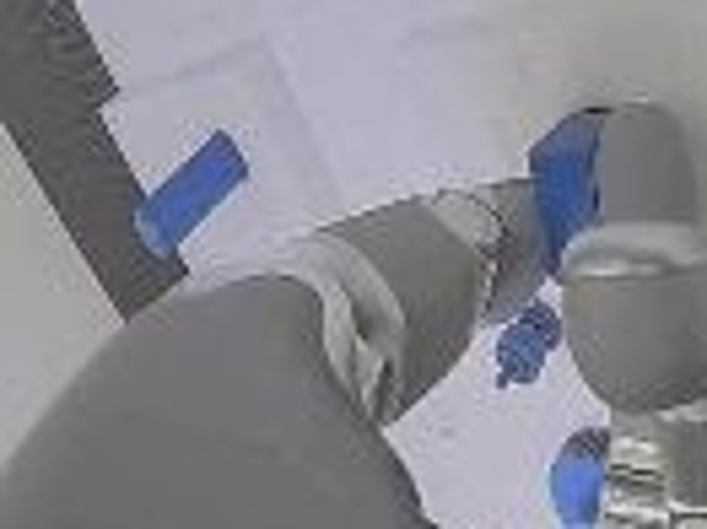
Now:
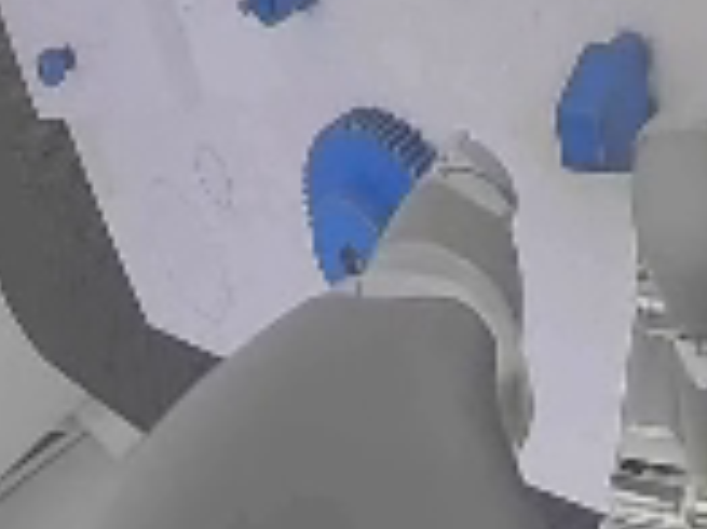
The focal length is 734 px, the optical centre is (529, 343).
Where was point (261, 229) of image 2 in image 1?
[495, 470]
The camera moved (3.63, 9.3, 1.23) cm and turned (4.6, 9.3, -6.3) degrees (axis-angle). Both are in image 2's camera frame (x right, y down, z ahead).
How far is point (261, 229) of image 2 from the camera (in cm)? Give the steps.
In image 1: (495, 470)
Lens distortion: too large to triangulate
Estimated depth ≈ 26.5 cm
